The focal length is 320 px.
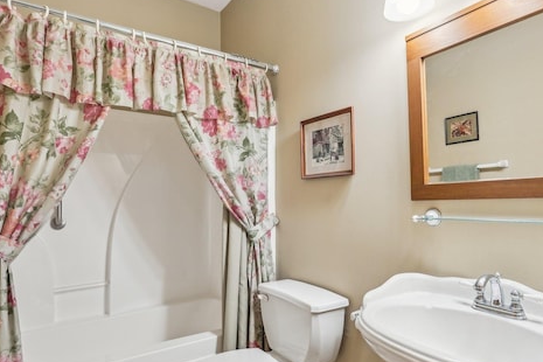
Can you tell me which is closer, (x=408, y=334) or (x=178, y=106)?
(x=408, y=334)

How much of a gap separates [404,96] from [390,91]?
8cm

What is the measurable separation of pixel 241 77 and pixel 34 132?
3.49 feet

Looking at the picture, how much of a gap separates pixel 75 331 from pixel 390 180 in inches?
83.4

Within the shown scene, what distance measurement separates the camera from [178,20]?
2566mm

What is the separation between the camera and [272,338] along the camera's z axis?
167cm

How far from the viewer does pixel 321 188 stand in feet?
5.59

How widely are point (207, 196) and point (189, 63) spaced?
1150 mm

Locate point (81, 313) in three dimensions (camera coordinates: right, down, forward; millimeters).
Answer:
(-1262, 891, 2169)

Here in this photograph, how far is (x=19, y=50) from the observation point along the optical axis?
147 cm

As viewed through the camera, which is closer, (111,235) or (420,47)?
(420,47)

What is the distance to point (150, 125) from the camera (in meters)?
2.46

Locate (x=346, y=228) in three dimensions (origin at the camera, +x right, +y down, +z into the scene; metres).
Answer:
(0.37, 0.24, 1.54)

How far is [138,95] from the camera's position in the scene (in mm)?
1673

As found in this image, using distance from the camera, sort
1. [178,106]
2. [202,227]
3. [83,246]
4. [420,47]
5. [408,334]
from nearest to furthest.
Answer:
[408,334], [420,47], [178,106], [83,246], [202,227]

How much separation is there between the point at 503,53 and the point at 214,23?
90.1 inches

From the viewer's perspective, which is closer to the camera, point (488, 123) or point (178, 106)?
point (488, 123)

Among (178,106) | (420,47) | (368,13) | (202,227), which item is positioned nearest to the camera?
(420,47)

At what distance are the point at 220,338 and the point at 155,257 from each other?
0.90 meters

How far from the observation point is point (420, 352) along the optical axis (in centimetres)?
69

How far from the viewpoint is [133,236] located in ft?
7.84

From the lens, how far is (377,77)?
1.42 m

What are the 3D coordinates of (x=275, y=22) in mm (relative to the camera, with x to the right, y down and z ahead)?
(31, -1009, 2099)
